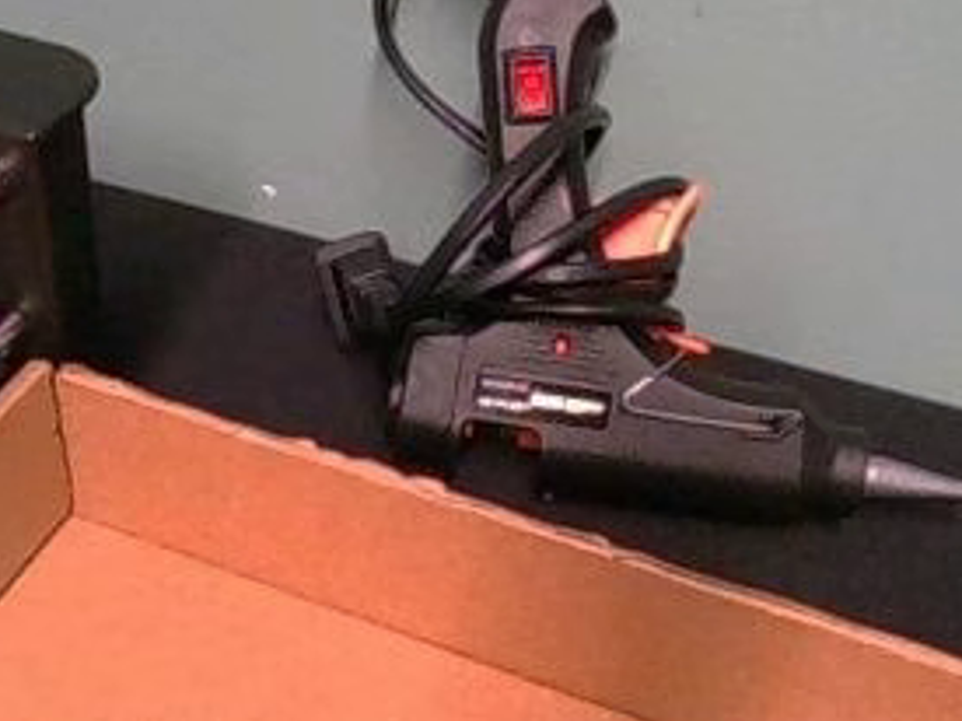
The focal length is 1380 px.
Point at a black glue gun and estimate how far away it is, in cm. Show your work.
Position in the image: (617, 425)
Edges: (393, 442), (695, 215)
Apparent span = √((695 − 393)² + (442 − 215)²) = 378 px
Real span ≈ 8.1 cm
Distance = focal length × real span / apparent span = 1380 × 8.1 / 378 = 29.6 cm
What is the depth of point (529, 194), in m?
0.288
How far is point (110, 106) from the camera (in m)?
0.374
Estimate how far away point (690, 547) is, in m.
0.294
